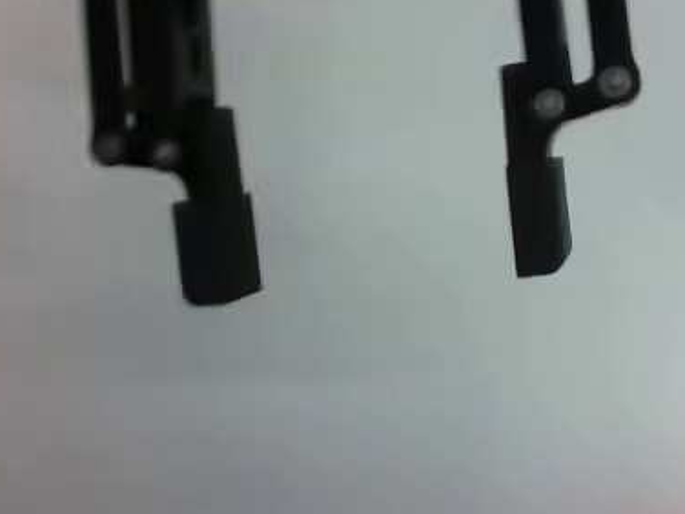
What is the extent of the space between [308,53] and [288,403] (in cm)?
13.7

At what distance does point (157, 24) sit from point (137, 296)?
0.15 meters

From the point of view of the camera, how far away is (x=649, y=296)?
321 millimetres

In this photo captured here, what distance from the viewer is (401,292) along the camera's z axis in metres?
0.32

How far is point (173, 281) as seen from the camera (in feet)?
1.05

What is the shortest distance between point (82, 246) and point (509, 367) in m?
0.13

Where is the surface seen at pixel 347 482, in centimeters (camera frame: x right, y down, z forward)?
(0.1, 5.8, 28.3)

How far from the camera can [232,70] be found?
1.225 feet

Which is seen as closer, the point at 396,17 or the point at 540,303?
the point at 540,303

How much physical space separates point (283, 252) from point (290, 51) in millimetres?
87

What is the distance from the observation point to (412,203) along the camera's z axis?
34.0 centimetres

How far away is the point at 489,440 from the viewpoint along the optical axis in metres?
0.29

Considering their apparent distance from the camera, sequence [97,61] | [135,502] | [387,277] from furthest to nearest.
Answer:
[387,277] → [135,502] → [97,61]

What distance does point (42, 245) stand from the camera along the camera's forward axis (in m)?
0.33

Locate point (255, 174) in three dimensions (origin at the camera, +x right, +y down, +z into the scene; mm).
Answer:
(-27, -26, 345)

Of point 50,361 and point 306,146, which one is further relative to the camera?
point 306,146

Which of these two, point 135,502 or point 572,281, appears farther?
point 572,281

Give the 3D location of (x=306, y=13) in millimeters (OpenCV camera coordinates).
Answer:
(-12, -86, 392)

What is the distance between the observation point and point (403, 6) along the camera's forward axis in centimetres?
39.5

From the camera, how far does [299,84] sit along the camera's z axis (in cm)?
37.0

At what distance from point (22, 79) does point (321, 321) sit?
0.14m

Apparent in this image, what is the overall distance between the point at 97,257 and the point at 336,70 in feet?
0.35

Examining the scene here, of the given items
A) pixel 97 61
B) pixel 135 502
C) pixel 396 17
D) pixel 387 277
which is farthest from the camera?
pixel 396 17
